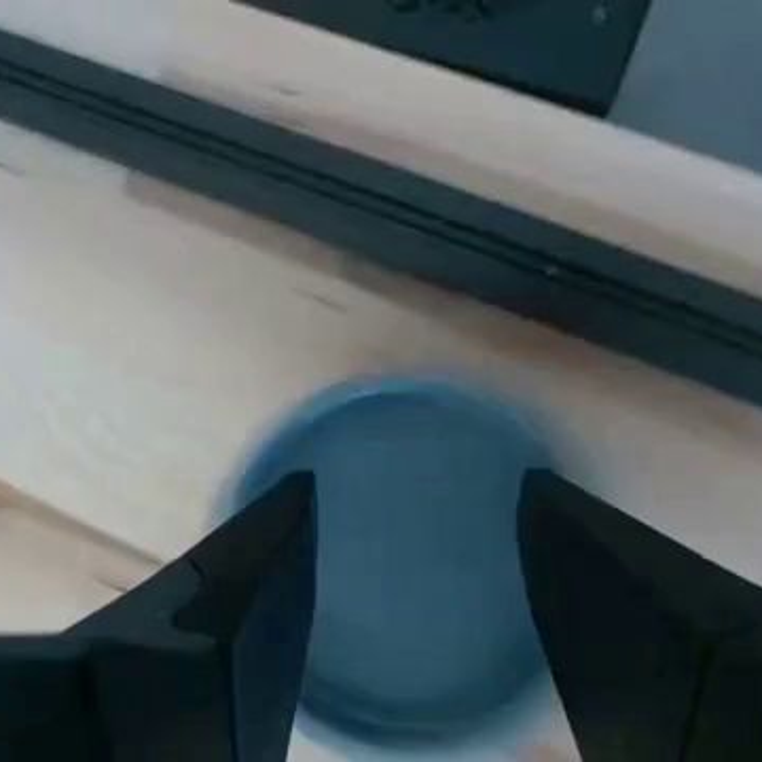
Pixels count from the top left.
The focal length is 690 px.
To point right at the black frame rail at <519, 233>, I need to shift 26 mm right and 34 mm up.
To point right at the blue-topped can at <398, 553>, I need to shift 2 mm left and 17 mm down.
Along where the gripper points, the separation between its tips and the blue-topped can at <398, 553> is 10 mm.
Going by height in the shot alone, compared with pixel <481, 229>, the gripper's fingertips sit lower.
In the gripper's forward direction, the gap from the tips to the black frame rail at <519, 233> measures 57 mm.
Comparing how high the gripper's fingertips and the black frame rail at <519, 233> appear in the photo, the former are lower.
